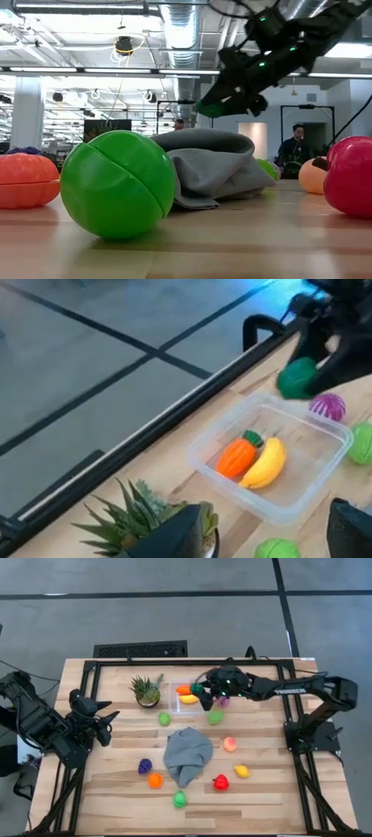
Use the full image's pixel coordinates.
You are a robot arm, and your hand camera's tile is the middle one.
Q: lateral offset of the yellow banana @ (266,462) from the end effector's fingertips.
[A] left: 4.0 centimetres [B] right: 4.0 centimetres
B
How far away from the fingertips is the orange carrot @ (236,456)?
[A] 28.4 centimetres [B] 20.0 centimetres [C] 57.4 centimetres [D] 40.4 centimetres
D
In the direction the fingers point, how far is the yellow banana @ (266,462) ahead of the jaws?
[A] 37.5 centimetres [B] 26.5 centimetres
A
